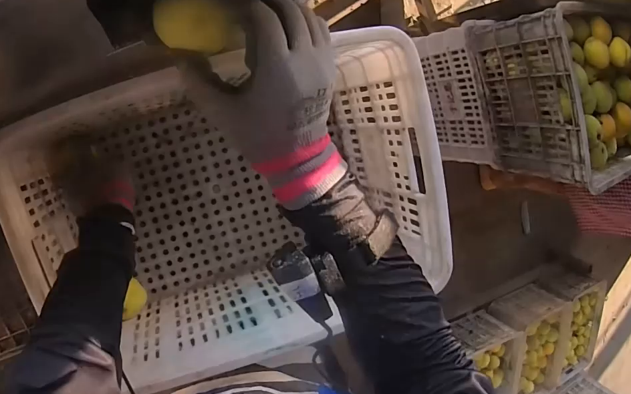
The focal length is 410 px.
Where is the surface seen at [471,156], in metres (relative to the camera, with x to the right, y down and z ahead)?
(0.397, -0.111, 0.982)

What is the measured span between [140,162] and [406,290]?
19.66 inches

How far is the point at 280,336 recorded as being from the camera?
0.52m

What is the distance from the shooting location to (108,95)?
15.32 inches

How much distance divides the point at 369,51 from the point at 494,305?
64.40 inches

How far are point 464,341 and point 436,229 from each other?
1280mm

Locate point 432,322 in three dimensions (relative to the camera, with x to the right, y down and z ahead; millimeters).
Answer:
(107, 105, 342)

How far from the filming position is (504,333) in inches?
59.42

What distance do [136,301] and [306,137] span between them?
1.647 feet

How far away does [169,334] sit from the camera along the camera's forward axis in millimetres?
551

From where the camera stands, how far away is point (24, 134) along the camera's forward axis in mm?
366

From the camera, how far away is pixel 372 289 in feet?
1.11

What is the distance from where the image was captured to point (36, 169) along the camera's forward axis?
1.571 feet

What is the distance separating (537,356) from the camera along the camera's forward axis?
1.63 metres

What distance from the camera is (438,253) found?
22.63 inches

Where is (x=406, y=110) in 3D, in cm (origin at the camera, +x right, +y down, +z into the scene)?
(12.7, -11.9, 55.1)
